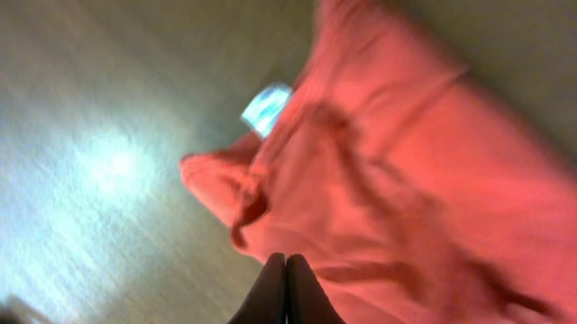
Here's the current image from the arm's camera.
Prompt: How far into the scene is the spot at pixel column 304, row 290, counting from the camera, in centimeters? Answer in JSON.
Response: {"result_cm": 6.7}

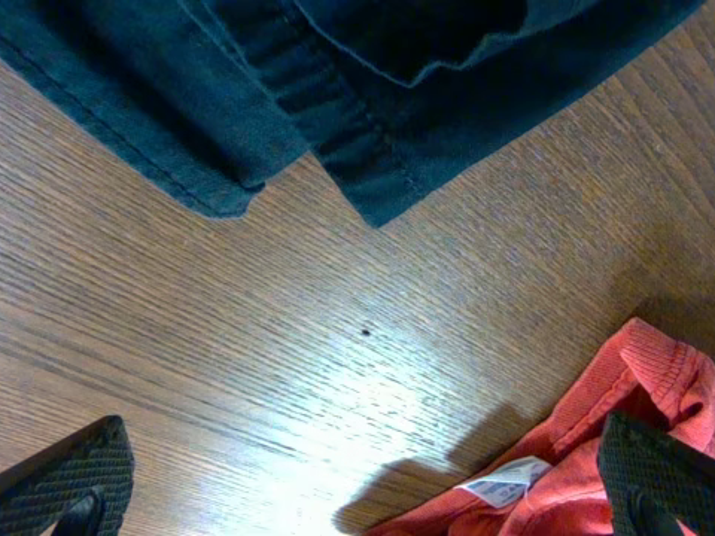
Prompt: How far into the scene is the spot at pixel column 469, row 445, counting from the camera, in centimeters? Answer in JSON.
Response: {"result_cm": 19.9}

